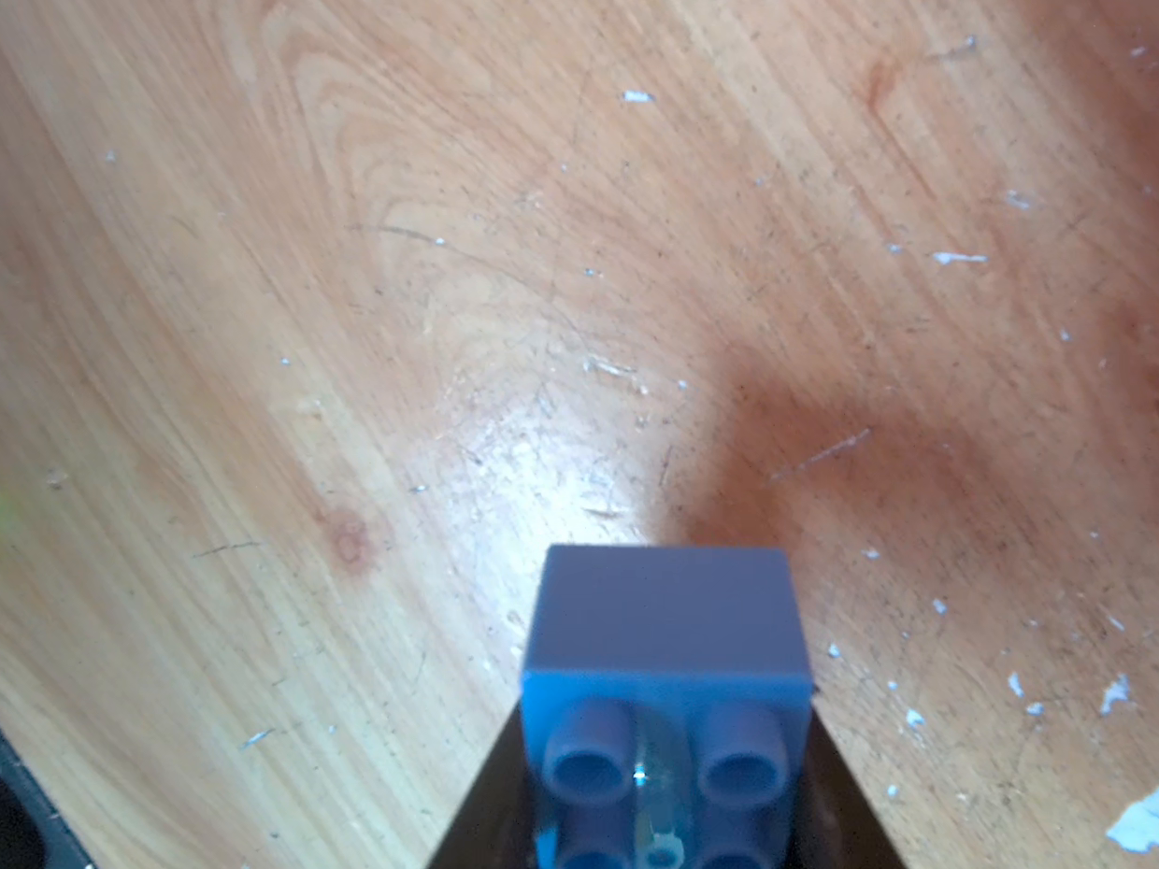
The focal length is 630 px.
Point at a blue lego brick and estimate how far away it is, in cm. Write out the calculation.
Position in the image: (665, 683)
Edges: (526, 741), (804, 741)
Size in the image = 804 - 526 = 278 px
True size ≈ 3.2 cm
Depth = focal length · true size / size in the image = 630 · 3.2 / 278 = 7.3 cm
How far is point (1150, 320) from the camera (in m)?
0.111
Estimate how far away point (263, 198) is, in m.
0.133
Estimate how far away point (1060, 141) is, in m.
0.110
